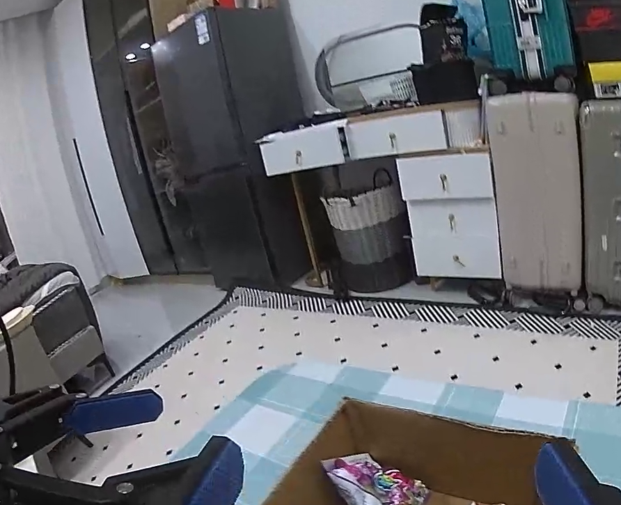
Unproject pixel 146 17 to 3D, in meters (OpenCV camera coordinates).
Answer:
(-1.035, -1.439, 2.169)

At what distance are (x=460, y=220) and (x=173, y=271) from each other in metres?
2.06

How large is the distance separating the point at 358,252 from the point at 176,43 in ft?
4.86

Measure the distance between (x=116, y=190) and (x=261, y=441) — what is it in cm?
293.5

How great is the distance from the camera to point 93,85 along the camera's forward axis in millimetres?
2707

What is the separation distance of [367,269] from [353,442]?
62.46 inches

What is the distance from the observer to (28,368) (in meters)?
1.17

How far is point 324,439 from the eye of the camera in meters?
0.33

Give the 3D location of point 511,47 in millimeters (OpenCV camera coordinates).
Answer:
(632, -732, 1226)

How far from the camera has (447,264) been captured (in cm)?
166.3

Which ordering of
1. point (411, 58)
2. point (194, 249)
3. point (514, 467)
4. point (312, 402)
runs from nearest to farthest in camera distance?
point (514, 467)
point (312, 402)
point (411, 58)
point (194, 249)

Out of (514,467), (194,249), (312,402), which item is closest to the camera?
(514,467)

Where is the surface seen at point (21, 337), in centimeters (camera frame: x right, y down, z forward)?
(-96.6, 21.6, 115.1)

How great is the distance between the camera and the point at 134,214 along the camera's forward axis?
9.624ft

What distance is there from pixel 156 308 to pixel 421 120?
198.4cm

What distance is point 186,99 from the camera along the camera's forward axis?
212.1 centimetres

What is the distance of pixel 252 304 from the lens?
7.363 ft

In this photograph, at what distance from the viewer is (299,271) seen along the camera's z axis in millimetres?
2280

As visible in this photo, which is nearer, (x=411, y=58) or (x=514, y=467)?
(x=514, y=467)

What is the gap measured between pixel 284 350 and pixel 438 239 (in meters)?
0.76

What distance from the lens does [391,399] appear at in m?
0.49

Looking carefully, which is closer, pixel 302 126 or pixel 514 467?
pixel 514 467

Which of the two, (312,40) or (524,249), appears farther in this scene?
(312,40)
